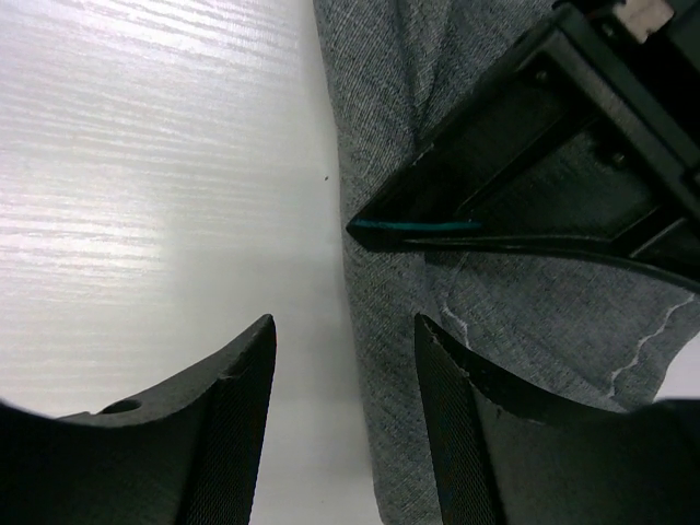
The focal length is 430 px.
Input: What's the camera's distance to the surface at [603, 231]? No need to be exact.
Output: about 13 cm
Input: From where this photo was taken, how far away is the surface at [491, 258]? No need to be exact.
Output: about 19 cm
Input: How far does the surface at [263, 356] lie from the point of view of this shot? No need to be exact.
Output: about 12 cm
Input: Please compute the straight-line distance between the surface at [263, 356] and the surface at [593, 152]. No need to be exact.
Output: about 11 cm
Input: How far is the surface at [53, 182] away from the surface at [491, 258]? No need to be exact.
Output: about 17 cm
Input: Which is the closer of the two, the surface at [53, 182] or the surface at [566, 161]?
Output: the surface at [566, 161]
